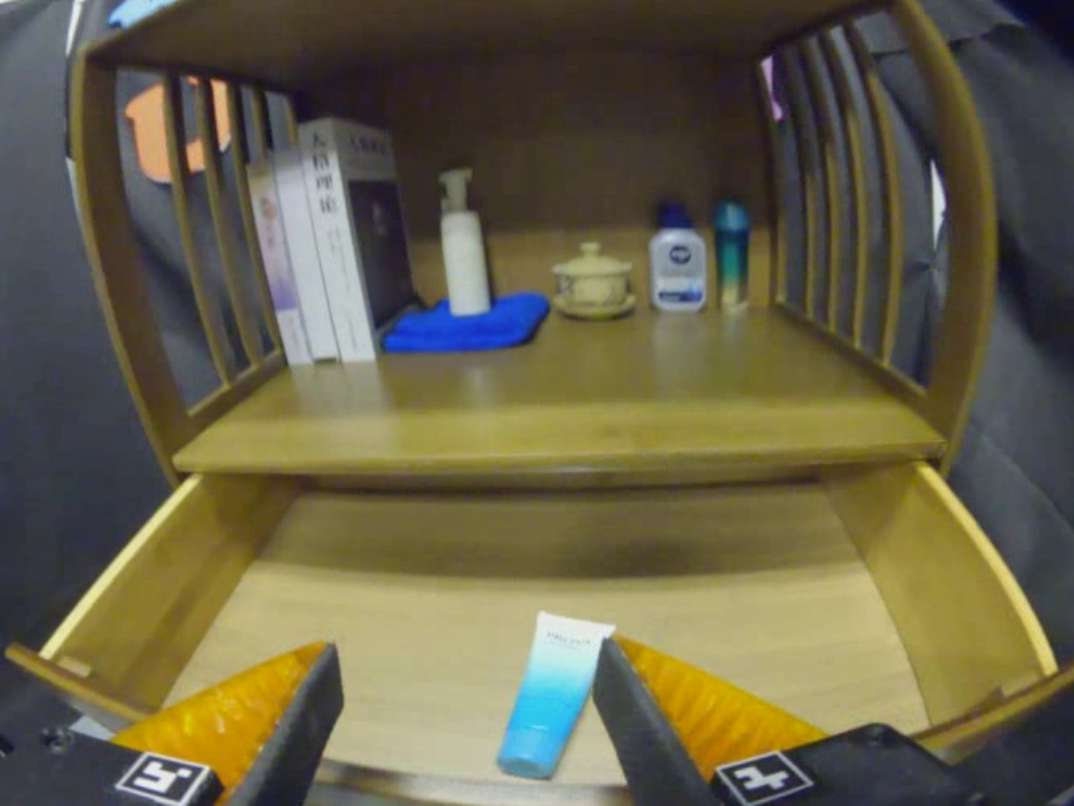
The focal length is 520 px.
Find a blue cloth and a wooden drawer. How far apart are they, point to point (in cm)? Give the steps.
Blue cloth: at (431, 331), depth ~ 47.0 cm
Wooden drawer: at (822, 585), depth ~ 28.7 cm
Gap across the image ~ 36.7 cm
Depth gap = 47.0 - 28.7 = 18.3 cm
Total distance = sqrt(gap across the image**2 + depth gap**2) = sqrt(36.7**2 + 18.3**2) = 41.0 cm
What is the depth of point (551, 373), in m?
0.387
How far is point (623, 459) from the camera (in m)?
0.274
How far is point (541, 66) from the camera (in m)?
0.408
